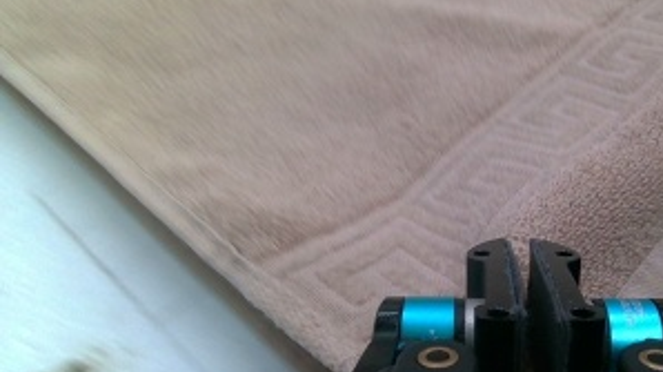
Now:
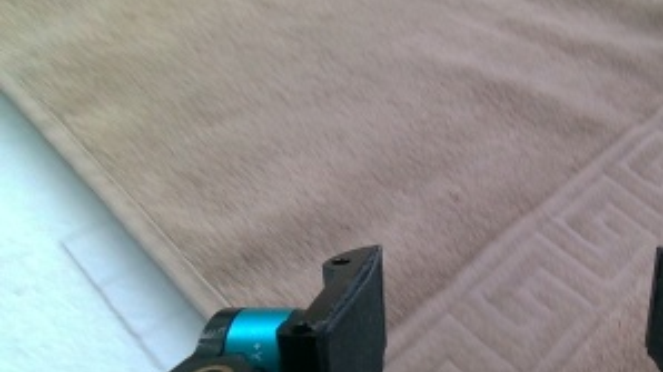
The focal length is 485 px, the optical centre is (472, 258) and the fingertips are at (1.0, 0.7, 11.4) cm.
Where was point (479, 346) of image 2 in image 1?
[430, 235]
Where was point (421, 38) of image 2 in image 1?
out of view
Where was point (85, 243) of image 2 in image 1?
[56, 190]
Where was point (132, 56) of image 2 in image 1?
[90, 14]
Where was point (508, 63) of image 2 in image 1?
out of view
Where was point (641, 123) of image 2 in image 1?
[603, 26]
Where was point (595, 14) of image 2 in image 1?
out of view
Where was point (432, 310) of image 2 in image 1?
[384, 214]
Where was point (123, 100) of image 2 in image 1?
[83, 53]
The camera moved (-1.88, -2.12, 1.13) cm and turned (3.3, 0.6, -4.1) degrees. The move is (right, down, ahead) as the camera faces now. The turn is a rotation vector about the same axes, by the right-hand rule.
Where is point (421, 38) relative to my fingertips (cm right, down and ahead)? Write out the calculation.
Match in image 1: out of view, so can't triangulate
Depth by eye ≈ 26.6 cm
Right of the camera = (x − centre x) × depth ÷ focal length = (421 − 472) × 26.6 ÷ 485 = -2.8 cm
Down from the camera = (y − centre y) × depth ÷ focal length = (38 − 258) × 26.6 ÷ 485 = -12.1 cm
Offset = (right, down, depth) − fingertips = (-2.8, -12.1, 26.6) − (1.0, 0.7, 11.4) = (-3.8, -12.8, 15.2) cm
Between the fingers? no
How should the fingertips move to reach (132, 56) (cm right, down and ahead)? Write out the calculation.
Match in image 1: (90, 14)
Lens distortion: small
With the camera's turn undone = (90, 14) rotated by (-3.3, -0.6, 4.1) degrees = (110, 20)
Parallax in y = 20 − 56 = -36 px
Pixels from centre = 20 − 258 = -238 px
Depth = (focal length × move down − pixels from centre × move ahead) ÷ parallax = (485 × (-2.12) − (-238) × 1.13) ÷ (-36) = (-1028.2 − (-268.94)) ÷ (-36) = -759.26 ÷ (-36) = 21.1 cm
Right of the camera ≈ -15.0 cm
Down from the camera ≈ -8.9 cm
Offset = (right, down, depth) − fingertips = (-15.0, -8.9, 21.1) − (1.0, 0.7, 11.4) = (-16.0, -9.6, 9.7) cm
Between the fingers? no
